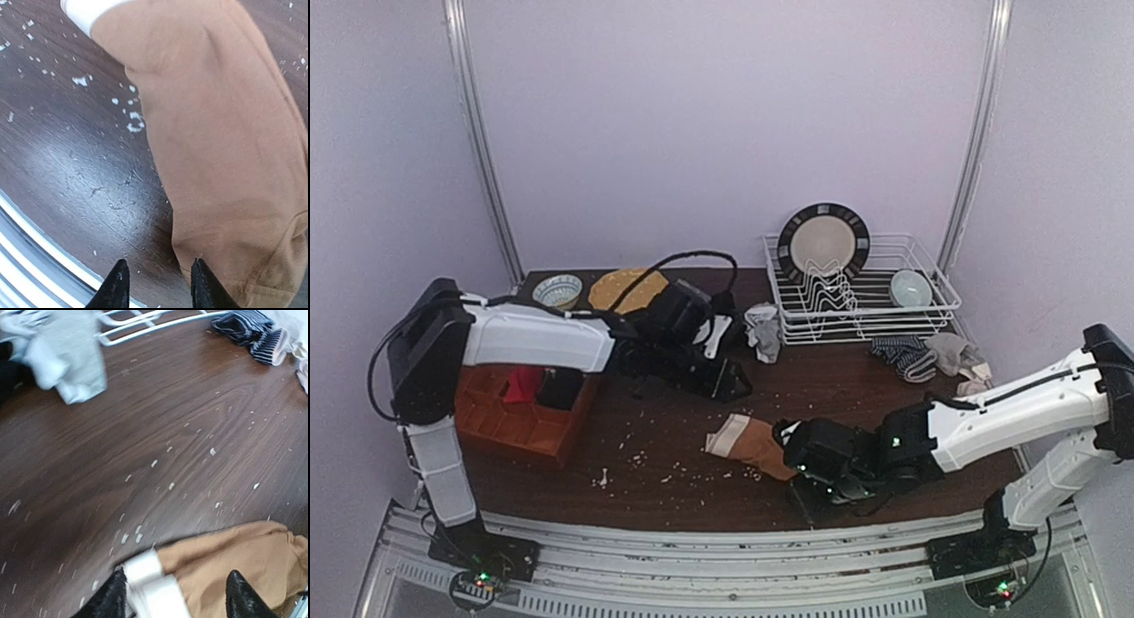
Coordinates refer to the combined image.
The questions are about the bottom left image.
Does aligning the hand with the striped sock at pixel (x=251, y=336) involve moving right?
yes
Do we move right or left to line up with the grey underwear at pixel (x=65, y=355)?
left
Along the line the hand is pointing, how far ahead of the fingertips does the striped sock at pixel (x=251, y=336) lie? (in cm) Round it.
24cm
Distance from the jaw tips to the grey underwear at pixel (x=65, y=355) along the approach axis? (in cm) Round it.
8cm
